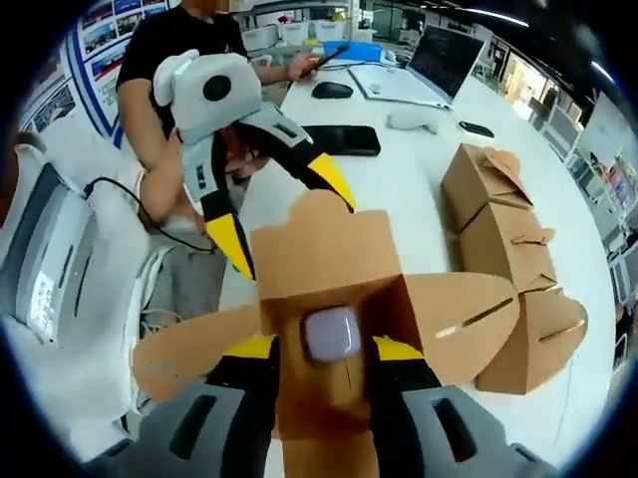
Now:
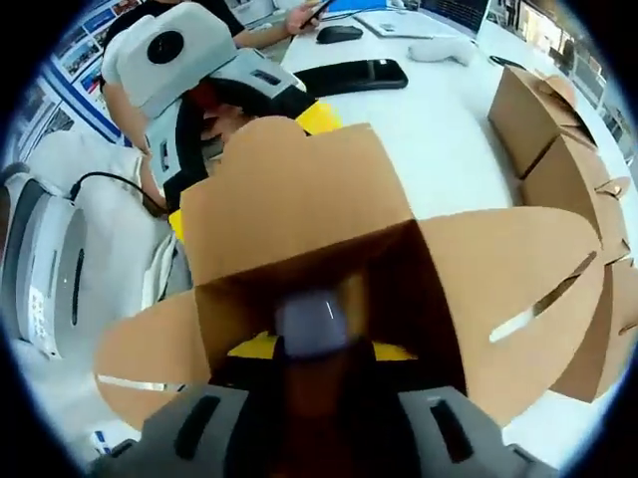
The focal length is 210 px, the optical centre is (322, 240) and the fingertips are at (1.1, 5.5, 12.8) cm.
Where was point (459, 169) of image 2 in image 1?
[408, 227]
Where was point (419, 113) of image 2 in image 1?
[385, 179]
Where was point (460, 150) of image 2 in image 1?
[411, 212]
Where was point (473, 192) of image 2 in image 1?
[417, 245]
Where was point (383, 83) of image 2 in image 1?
[360, 151]
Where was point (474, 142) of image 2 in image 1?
[424, 204]
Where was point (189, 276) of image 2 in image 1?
[177, 290]
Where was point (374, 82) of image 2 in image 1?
[353, 149]
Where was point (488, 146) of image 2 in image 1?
[435, 208]
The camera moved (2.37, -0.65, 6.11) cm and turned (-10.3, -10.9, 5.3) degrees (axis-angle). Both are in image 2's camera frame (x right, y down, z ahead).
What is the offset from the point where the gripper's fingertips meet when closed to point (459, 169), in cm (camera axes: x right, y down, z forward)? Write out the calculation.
In image 1: (408, 227)
Lens distortion: too large to triangulate
Depth by eye ≈ 15.2 cm
Right of the camera ≈ 12.2 cm
Down from the camera ≈ -6.4 cm
Offset = (right, down, depth) − fingertips = (12.2, -6.4, 15.2) − (1.1, 5.5, 12.8) = (11.1, -11.9, 2.4) cm
Would the fingertips close on that exact spot? no
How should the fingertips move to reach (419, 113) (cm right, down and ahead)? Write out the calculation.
In image 1: (385, 179)
Lens distortion: too large to triangulate
Depth by eye ≈ 18.0 cm
Right of the camera ≈ 10.5 cm
Down from the camera ≈ -13.9 cm
Offset = (right, down, depth) − fingertips = (10.5, -13.9, 18.0) − (1.1, 5.5, 12.8) = (9.4, -19.4, 5.2) cm
Would the fingertips close on that exact spot? no
